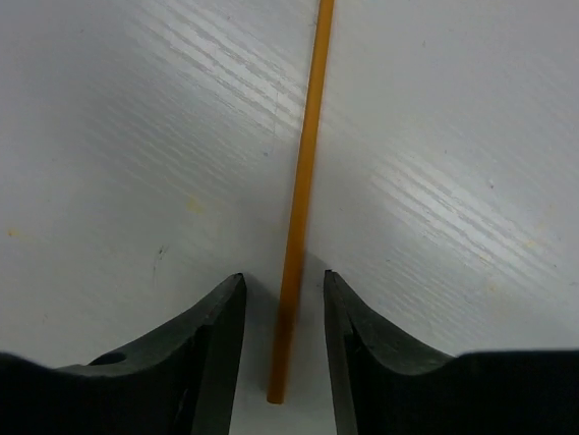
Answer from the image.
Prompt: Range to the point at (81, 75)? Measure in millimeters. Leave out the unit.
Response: 141

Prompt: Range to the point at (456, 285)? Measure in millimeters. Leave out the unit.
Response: 150

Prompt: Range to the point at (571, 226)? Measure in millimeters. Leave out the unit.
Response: 146

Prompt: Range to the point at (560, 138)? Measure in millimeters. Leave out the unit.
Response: 141

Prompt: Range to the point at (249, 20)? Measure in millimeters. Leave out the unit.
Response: 138

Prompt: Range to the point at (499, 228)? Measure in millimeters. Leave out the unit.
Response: 146

